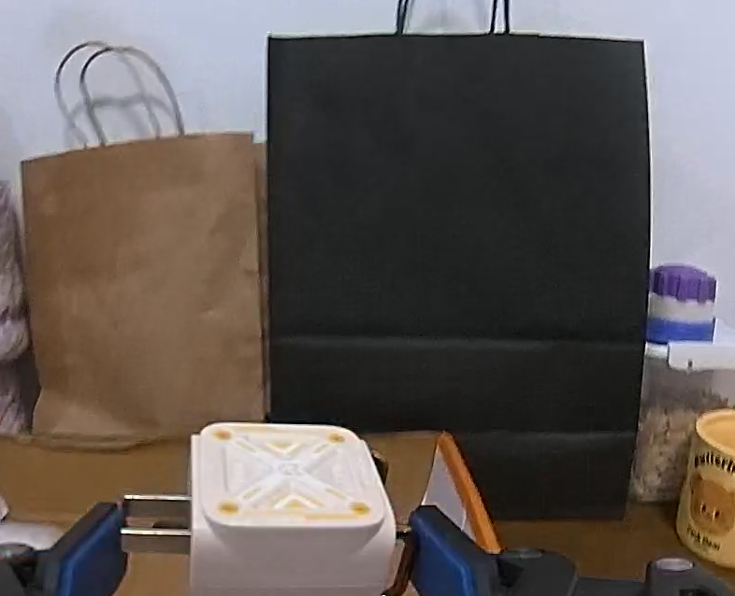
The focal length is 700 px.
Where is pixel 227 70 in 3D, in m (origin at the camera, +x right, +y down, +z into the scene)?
(-0.108, -0.184, 0.531)

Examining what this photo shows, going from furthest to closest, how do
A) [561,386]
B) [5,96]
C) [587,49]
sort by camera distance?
[5,96] → [561,386] → [587,49]

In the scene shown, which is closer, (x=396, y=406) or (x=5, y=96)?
(x=396, y=406)

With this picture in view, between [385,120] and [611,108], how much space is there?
0.145 m

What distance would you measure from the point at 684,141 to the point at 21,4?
0.577 m

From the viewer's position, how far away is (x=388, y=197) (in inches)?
17.20

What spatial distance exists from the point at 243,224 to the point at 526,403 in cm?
23.5

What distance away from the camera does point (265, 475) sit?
131mm

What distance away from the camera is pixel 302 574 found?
12.2 centimetres

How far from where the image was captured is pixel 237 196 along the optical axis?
49.6 cm

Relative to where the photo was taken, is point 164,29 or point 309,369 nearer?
point 309,369

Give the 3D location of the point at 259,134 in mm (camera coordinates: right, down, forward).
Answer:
(-83, -131, 538)

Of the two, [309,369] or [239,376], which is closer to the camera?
[309,369]

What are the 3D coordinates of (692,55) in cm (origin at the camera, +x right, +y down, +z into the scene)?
(27.4, -20.3, 51.0)

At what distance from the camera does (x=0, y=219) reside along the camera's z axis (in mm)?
492

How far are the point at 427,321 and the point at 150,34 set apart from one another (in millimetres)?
328

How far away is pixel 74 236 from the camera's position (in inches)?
20.03

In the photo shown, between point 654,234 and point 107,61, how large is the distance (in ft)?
1.555

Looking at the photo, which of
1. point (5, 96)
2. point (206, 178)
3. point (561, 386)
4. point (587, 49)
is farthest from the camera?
point (5, 96)

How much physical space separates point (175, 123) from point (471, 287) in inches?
10.92

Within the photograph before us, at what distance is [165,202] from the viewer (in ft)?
1.619

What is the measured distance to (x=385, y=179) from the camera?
435mm

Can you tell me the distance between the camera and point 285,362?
1.486 ft
